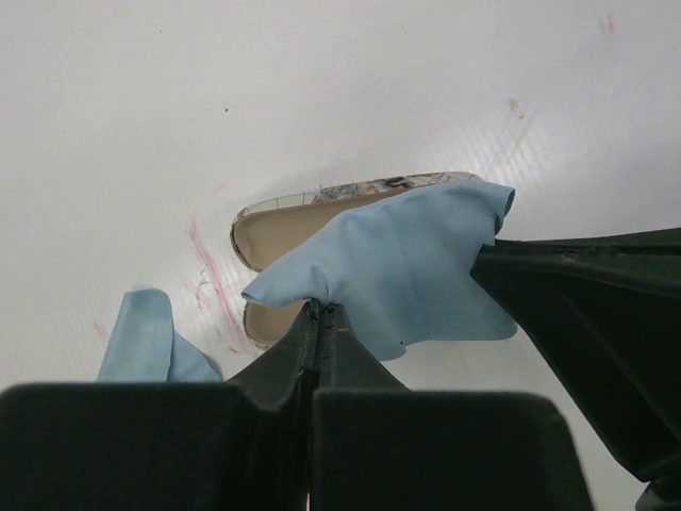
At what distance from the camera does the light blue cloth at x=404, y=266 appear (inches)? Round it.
approximately 6 inches
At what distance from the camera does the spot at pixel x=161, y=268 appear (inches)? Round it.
approximately 12 inches
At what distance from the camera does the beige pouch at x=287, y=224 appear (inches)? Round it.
approximately 10 inches
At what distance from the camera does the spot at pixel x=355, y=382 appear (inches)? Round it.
approximately 3 inches
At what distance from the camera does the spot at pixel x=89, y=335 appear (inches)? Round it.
approximately 12 inches
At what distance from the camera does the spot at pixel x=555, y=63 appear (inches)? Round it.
approximately 11 inches
